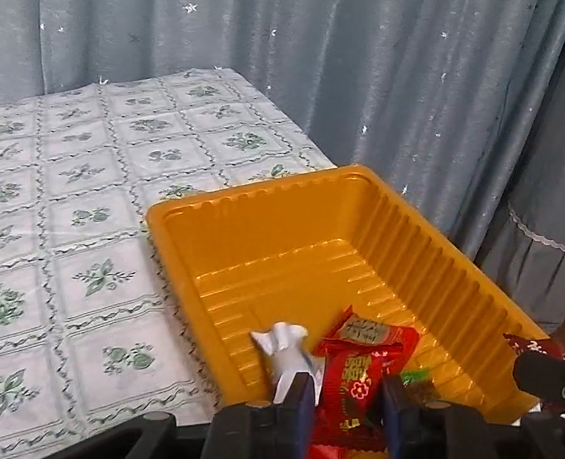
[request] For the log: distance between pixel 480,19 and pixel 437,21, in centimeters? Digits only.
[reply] 12.4
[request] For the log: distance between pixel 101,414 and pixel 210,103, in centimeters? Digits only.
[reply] 48.7
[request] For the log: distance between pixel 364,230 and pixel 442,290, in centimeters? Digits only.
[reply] 10.2
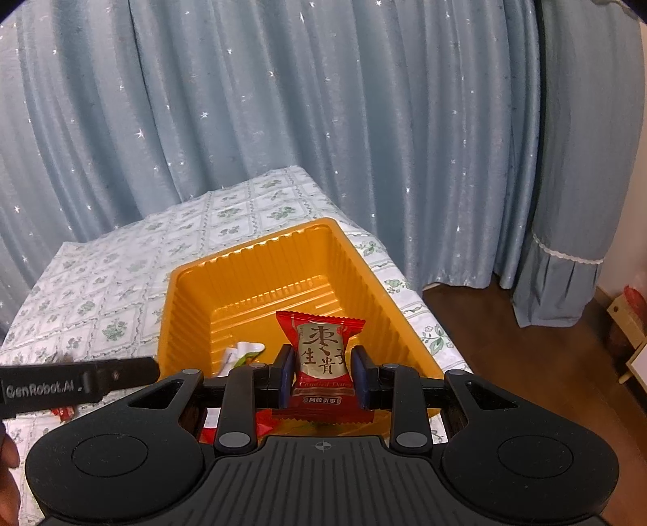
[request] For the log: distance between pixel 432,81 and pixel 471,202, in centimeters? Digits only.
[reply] 50.3
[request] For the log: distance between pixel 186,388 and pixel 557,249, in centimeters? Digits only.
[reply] 120.9
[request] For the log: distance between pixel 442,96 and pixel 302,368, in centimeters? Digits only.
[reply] 103.2
